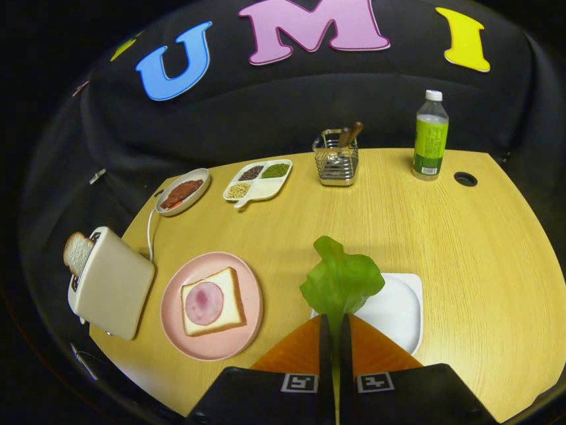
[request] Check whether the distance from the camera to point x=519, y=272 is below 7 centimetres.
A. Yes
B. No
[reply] B
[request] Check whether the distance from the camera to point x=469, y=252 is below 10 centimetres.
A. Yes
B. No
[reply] B
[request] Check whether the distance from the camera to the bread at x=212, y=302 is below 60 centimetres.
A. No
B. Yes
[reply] B
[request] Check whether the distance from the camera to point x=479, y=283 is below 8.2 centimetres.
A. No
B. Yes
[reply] A
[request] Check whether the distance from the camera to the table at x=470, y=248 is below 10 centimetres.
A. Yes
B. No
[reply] B
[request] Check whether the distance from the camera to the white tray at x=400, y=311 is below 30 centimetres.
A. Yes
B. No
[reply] A
